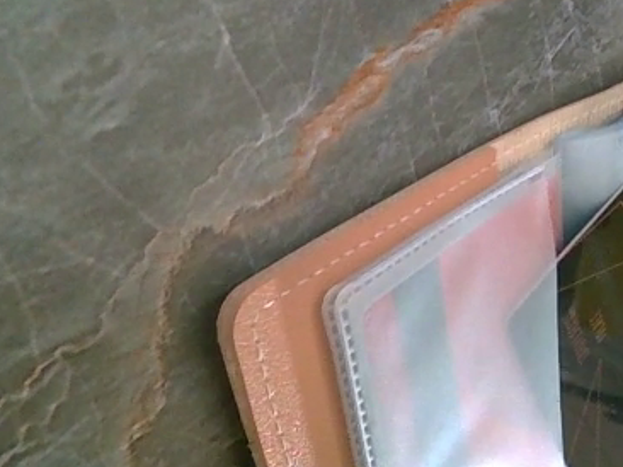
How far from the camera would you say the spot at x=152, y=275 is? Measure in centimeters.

7.9 cm

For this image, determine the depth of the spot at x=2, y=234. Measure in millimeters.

68 mm

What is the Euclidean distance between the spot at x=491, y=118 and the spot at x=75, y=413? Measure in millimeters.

79 mm

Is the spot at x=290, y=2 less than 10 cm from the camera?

Yep

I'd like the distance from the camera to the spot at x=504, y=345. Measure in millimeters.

115 mm

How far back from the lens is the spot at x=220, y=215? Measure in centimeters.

8.3 cm

